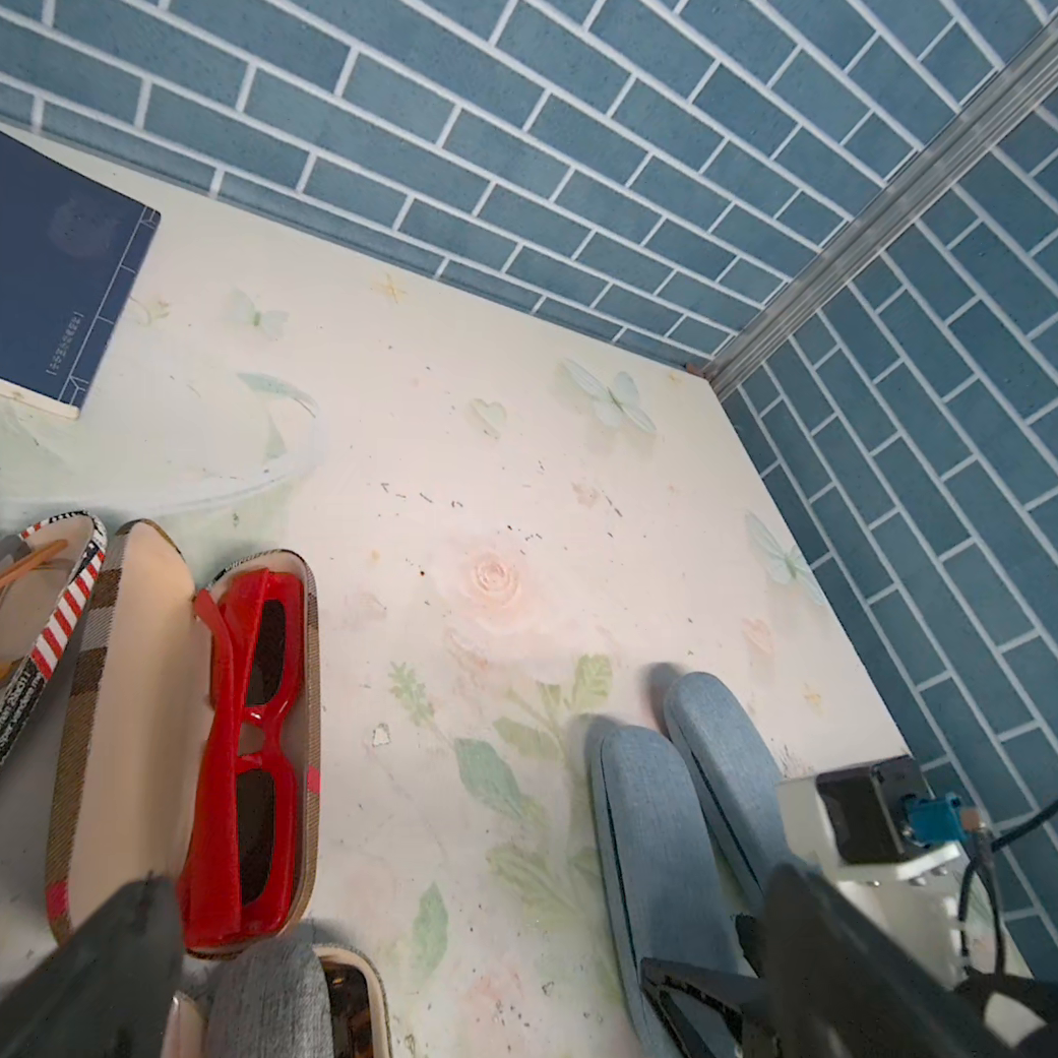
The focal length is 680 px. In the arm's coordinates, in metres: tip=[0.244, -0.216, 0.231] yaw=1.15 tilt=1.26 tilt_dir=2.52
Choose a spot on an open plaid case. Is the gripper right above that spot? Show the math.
Open plaid case: at (121, 723)
Going straight down, the gripper lands at: (117, 1046)
Offset right in the image ≈ -0.035 m
Offset up in the image ≈ 0.086 m
Image right, in the arm's axes = (cos(yaw), sin(yaw)) = (cos(1.15), sin(1.15)) = (0.408, 0.913)
Image up, in the arm's axes = (-sin(yaw), cos(yaw)) = (-0.913, 0.408)
Move = offset right × image right + offset up × image up = -0.035 × (0.408, 0.913) + 0.086 × (-0.913, 0.408) = (-0.093, 0.003) m
Goal = tip + move = (0.244, -0.216) + (-0.093, 0.003) = (0.151, -0.213) m
Length of the move = √((-0.093)² + 0.003²) = 0.093 m
Lined up (within 0.02 m)? 0.093 ≥ 0.02, so no
